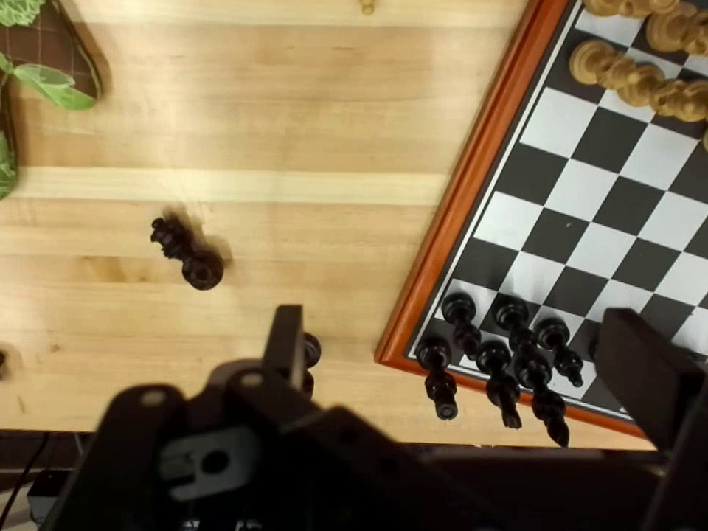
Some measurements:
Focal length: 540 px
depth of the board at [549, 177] 397mm
